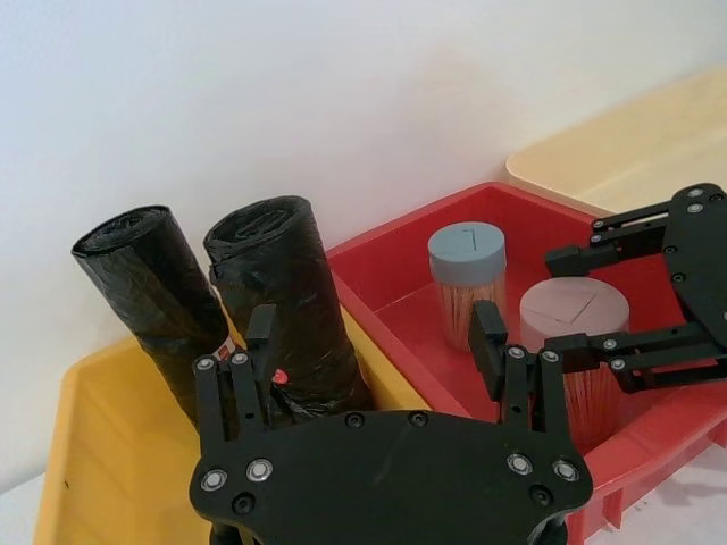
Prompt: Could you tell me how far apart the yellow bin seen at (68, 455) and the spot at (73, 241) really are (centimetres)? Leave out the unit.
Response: 12.5

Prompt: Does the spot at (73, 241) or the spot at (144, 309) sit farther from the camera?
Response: spot at (73, 241)

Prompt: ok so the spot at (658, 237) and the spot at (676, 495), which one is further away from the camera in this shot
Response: spot at (676, 495)

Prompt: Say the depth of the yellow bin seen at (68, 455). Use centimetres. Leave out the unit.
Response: 23.5

